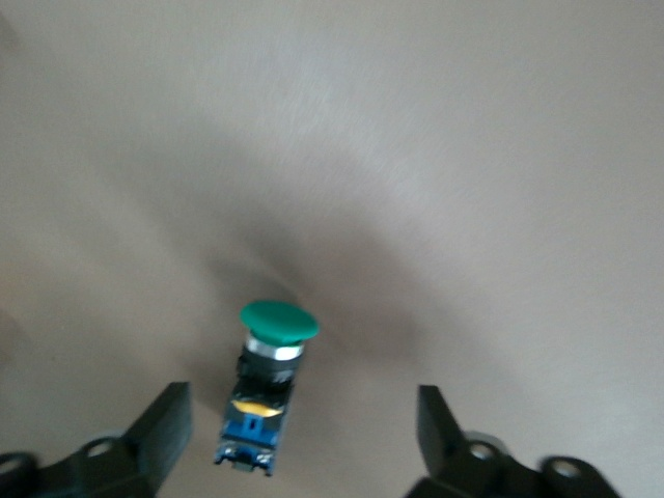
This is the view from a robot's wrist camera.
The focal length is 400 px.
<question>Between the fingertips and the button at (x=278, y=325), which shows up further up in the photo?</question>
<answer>the button at (x=278, y=325)</answer>
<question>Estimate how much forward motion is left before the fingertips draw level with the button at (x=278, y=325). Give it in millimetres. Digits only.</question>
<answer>36</answer>
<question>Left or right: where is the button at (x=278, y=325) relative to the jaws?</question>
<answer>left</answer>
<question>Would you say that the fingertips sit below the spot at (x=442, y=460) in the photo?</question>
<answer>no</answer>
